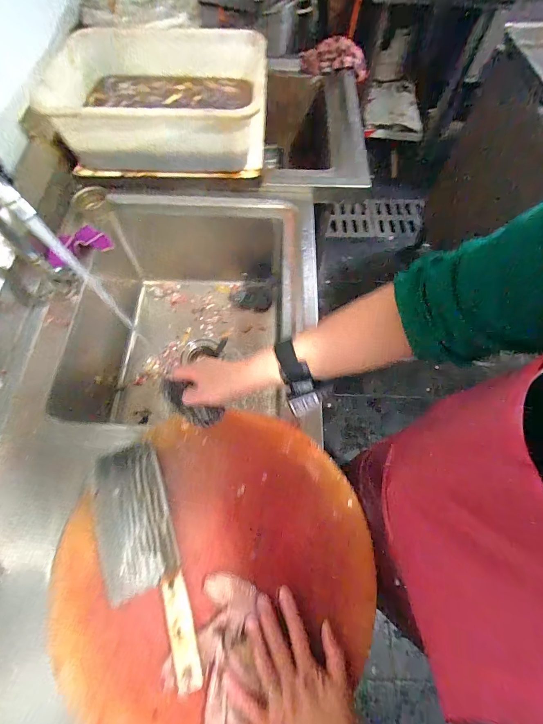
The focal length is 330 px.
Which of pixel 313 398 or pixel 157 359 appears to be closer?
pixel 313 398

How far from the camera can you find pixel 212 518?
45.7cm

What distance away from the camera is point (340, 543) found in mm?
445

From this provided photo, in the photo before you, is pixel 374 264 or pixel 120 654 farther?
pixel 374 264

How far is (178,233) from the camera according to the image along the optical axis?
839 millimetres

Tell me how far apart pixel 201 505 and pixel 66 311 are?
486 millimetres

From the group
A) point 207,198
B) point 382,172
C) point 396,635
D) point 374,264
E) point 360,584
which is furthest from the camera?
point 382,172

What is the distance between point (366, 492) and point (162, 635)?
41.1 cm

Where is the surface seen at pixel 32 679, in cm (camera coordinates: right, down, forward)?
(-32.3, 42.8, 44.2)

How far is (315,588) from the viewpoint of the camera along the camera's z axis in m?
0.420

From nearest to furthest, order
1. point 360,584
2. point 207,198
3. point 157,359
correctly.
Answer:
1. point 360,584
2. point 207,198
3. point 157,359

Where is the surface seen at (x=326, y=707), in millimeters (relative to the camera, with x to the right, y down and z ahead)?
(57, 358, 339)

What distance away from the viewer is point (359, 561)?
0.433 metres

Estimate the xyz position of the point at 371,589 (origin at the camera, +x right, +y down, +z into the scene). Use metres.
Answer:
(0.126, 0.288, 0.414)

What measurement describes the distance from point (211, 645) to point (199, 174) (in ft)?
2.757

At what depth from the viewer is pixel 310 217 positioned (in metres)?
0.748

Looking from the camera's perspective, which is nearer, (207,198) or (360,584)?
(360,584)

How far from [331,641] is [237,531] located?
0.165 metres

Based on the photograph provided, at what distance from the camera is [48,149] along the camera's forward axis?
0.691m

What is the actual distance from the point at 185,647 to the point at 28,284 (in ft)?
2.114

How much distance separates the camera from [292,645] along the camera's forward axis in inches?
14.95

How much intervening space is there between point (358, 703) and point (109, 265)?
0.973 metres

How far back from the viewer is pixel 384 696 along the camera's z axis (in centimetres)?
34.3
